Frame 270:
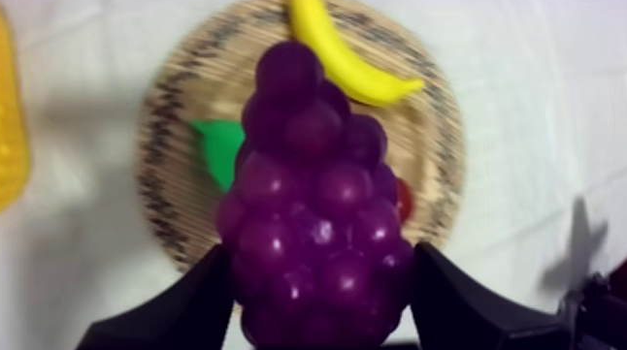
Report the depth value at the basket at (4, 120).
22.4 cm
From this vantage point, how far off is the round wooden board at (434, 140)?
37.7 cm
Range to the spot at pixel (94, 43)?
29.9 cm
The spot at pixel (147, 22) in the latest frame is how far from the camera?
31.0 cm
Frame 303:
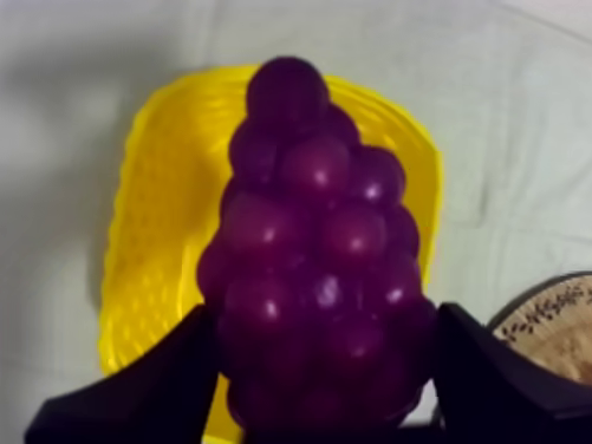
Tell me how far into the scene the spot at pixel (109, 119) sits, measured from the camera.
36.5 cm
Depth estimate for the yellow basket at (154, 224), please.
30.8 cm
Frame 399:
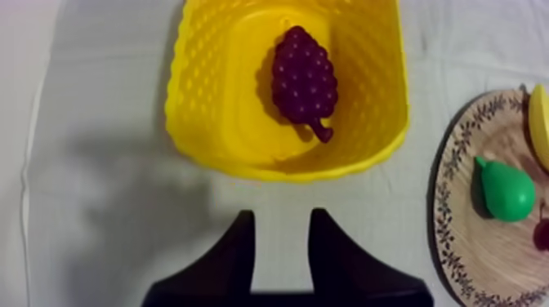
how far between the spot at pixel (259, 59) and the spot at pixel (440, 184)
25.8 cm
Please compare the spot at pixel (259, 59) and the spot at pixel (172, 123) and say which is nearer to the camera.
the spot at pixel (172, 123)
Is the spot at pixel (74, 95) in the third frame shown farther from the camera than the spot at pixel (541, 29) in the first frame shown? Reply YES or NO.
NO
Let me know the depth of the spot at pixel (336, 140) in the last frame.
33.4 cm
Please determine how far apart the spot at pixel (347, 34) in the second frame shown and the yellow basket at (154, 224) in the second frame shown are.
23.2 cm
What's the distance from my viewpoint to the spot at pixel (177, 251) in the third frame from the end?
32.4 cm
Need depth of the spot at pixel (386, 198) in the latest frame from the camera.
33.8 cm
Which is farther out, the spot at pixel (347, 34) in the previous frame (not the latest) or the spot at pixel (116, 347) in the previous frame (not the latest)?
the spot at pixel (347, 34) in the previous frame (not the latest)
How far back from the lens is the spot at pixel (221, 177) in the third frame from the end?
29.8 cm
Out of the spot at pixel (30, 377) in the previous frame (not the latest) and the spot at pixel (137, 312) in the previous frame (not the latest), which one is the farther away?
the spot at pixel (30, 377) in the previous frame (not the latest)
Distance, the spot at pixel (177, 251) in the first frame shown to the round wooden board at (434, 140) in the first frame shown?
27.7 cm
